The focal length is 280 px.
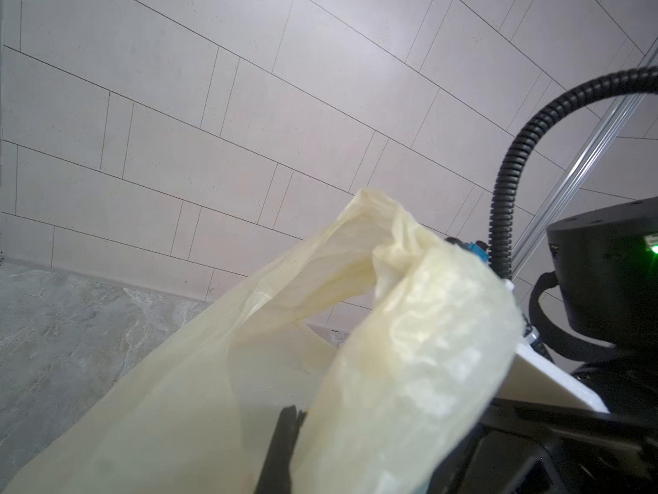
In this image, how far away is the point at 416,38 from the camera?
0.581 meters

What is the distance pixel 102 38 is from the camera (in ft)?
1.342

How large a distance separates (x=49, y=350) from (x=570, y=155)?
116.2 centimetres

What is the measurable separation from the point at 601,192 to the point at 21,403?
3.844ft

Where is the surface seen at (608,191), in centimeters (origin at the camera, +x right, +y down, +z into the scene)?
(66.7, -12.3, 76.8)

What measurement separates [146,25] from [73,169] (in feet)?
0.859

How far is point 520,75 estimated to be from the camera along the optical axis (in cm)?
68.4

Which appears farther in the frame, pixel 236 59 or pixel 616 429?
pixel 236 59

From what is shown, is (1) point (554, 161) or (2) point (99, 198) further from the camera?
(1) point (554, 161)

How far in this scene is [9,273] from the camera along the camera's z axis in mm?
404

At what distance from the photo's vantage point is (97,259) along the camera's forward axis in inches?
19.80

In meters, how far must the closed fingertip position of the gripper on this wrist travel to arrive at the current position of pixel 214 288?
0.576

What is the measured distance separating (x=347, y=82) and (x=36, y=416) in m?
0.670

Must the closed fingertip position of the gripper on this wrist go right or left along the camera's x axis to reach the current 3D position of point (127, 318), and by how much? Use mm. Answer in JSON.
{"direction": "left", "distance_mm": 341}

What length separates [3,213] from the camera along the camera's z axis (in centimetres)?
42.4

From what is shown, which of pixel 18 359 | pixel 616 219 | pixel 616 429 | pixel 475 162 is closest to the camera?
pixel 616 429

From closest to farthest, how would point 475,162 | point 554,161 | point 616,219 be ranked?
point 616,219
point 475,162
point 554,161

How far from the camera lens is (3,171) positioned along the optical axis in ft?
1.339

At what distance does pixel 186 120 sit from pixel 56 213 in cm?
29.1

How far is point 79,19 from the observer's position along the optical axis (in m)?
0.392

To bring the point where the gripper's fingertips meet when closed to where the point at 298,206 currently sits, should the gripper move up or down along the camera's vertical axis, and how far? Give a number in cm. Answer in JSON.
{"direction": "up", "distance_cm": 13.8}

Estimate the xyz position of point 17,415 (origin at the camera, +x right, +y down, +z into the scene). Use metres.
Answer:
(-0.343, 0.173, 0.253)

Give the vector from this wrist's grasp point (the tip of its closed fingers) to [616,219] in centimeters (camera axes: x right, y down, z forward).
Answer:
(14.6, -6.7, 5.8)

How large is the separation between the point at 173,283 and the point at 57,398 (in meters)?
0.300

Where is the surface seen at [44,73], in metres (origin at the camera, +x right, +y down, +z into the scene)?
(-0.451, -0.258, 0.393)

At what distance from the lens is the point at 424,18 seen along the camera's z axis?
0.573 meters

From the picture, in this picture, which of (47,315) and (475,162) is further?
(475,162)
